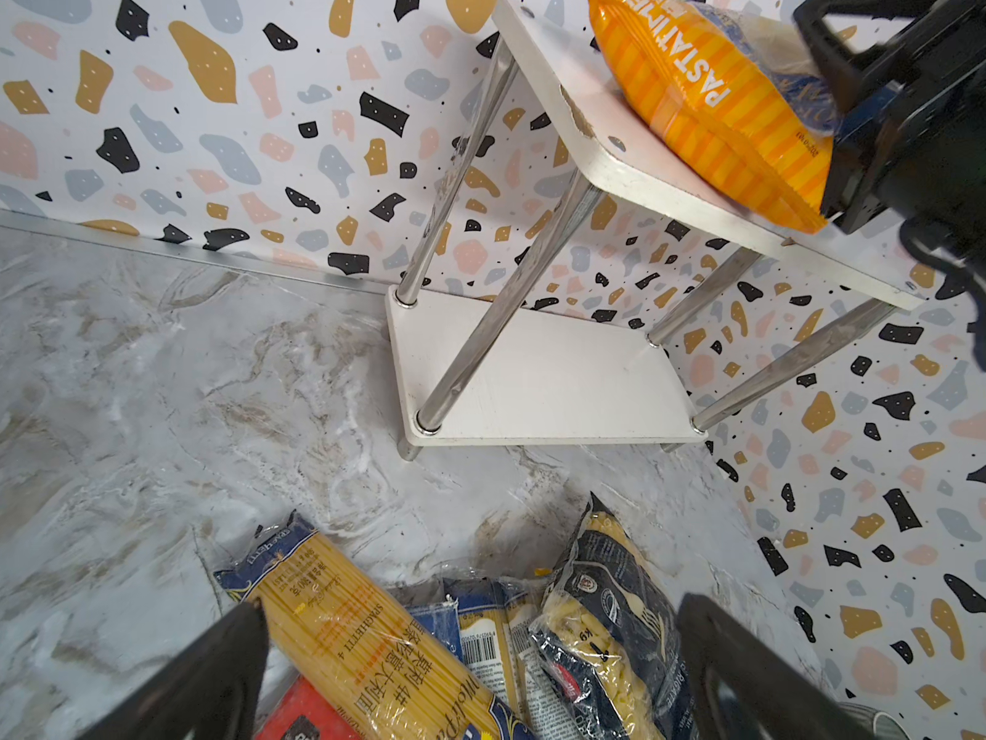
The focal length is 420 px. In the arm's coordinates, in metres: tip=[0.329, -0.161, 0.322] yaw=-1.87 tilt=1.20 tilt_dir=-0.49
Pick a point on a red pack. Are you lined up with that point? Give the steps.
Red pack: at (304, 718)
Where the gripper would land if lowered straight down: (291, 720)
Gap right in the image ~ 0.008 m
Gap up in the image ~ 0.002 m
Image right, in the arm's axes = (cos(yaw), sin(yaw)) = (cos(-1.87), sin(-1.87)) = (-0.295, -0.956)
Image up, in the arm's axes = (-sin(yaw), cos(yaw)) = (0.956, -0.295)
Move = gap right * image right + gap up * image up = 0.008 * (-0.295, -0.956) + 0.002 * (0.956, -0.295) = (0.000, -0.008) m
Target = tip + move = (0.329, -0.161) + (0.000, -0.008) = (0.329, -0.169) m
Distance to move = sqrt(0.000**2 + (-0.008)**2) = 0.008 m
Lined up (within 0.02 m)? 0.008 < 0.02, so yes
